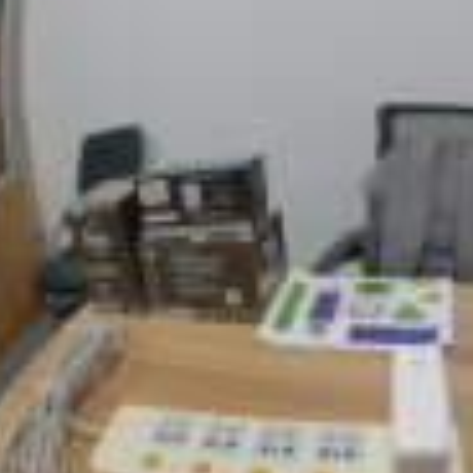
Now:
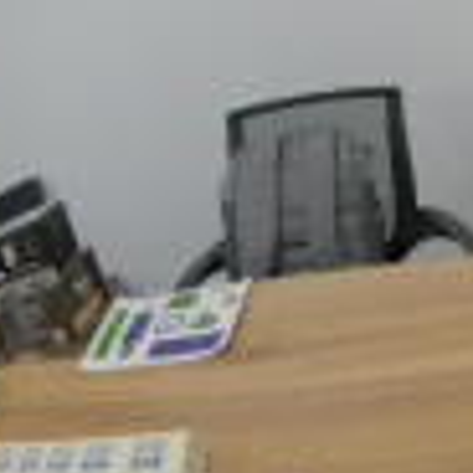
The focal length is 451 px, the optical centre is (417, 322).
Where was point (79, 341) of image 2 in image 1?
[258, 308]
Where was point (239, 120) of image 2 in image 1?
[389, 116]
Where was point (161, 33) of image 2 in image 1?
[300, 10]
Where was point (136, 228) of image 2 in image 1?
hidden
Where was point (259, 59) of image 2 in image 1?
[398, 58]
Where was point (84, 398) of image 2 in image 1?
[271, 371]
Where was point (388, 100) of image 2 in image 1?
out of view
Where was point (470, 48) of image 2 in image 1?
out of view
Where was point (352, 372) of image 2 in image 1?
out of view
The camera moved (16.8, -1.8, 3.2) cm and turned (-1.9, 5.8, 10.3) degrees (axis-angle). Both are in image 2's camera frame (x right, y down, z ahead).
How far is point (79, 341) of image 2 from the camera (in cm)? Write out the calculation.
Match in image 1: (258, 308)
Lens distortion: too large to triangulate
Depth by eye ≈ 39.7 cm
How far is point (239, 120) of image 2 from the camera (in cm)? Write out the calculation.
Match in image 1: (389, 116)
Lens distortion: too large to triangulate
Depth by eye ≈ 90.1 cm
